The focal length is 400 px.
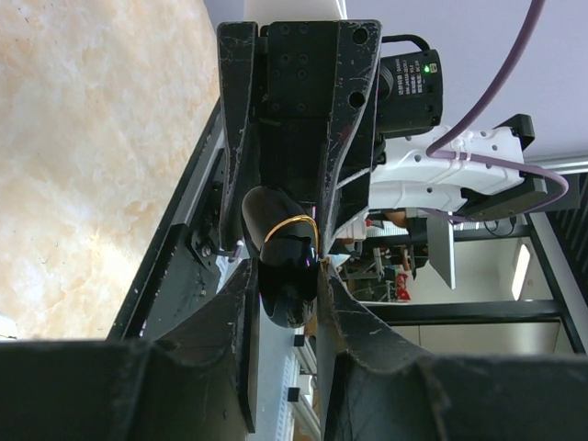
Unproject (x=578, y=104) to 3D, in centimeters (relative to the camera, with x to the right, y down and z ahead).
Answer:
(51.8, -21.2, 72.5)

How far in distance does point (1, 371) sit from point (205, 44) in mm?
646

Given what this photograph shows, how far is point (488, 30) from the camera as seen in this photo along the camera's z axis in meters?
0.66

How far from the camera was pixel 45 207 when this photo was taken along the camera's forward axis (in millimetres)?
294

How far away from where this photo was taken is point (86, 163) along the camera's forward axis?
34.0 cm

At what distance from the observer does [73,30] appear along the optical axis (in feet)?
1.10

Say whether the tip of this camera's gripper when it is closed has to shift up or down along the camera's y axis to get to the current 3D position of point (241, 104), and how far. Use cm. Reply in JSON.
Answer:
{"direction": "up", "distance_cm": 7.8}

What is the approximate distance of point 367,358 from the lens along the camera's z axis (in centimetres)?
6.6

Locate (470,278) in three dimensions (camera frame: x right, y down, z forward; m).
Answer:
(2.264, 0.748, 5.115)

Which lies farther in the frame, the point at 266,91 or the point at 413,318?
the point at 413,318

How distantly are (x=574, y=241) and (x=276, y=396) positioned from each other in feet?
15.11

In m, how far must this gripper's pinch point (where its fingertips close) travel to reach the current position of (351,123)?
0.08

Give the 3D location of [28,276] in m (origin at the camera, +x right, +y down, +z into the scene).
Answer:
(-0.188, 0.039, 0.275)

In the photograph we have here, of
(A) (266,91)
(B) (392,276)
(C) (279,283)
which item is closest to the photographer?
(C) (279,283)

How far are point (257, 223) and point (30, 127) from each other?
0.782 feet

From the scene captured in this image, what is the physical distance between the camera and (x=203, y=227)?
52.0 centimetres

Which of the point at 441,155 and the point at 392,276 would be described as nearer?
the point at 441,155

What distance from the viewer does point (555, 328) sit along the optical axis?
13.988 feet

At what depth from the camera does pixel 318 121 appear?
0.737 feet

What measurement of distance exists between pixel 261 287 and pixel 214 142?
1.629ft

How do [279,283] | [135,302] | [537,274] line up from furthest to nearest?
[537,274] → [135,302] → [279,283]

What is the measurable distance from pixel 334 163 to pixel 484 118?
70.8 cm

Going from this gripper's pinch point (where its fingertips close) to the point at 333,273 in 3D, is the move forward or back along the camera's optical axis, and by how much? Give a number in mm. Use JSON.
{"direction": "back", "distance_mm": 19}

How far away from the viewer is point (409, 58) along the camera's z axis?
0.944 ft

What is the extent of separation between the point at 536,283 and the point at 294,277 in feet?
17.32

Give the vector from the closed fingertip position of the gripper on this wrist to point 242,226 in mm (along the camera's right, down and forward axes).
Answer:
(-21, -17, 30)

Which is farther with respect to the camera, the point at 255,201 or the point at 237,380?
the point at 255,201
